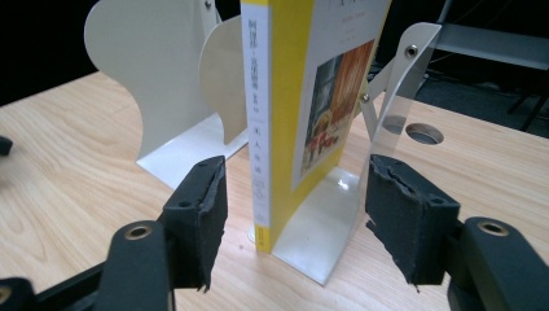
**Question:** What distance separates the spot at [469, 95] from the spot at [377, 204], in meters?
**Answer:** 2.075 m.

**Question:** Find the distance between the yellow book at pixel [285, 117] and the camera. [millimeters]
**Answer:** 174 mm.

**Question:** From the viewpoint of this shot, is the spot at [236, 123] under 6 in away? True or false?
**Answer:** False.

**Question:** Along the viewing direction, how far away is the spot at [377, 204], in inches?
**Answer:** 3.6 in.

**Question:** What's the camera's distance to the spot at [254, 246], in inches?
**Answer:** 10.0 in.

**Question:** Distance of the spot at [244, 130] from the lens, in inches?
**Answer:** 14.1 in.

